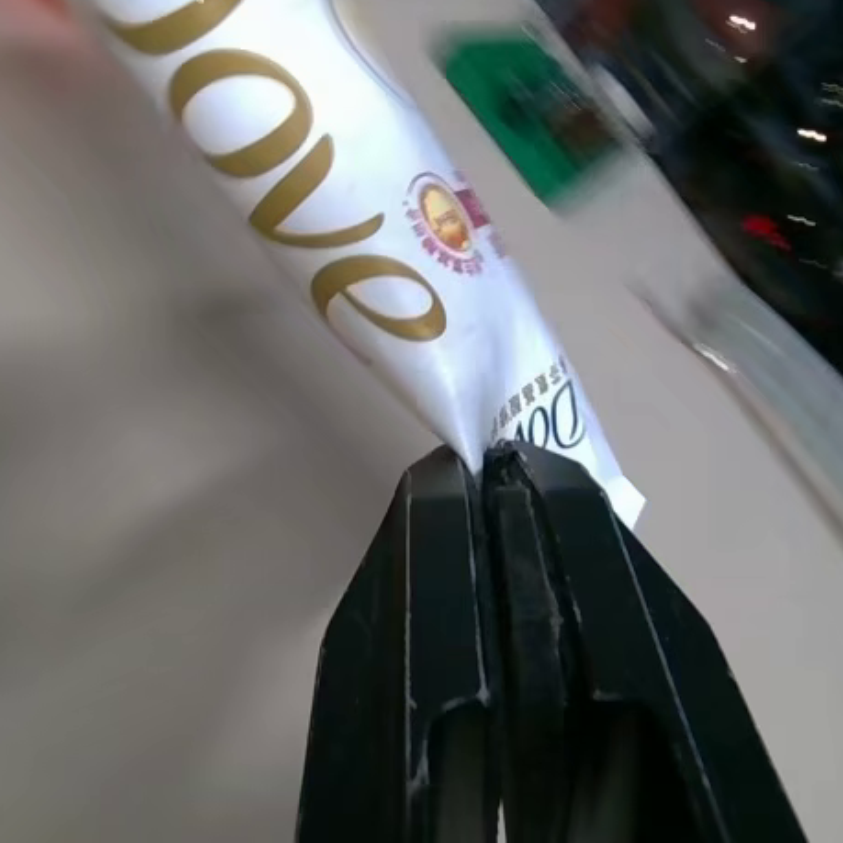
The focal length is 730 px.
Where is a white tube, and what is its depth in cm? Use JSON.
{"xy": [247, 48], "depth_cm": 8.4}
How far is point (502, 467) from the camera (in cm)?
8.6
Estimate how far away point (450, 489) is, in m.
0.079
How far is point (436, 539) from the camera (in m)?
0.071
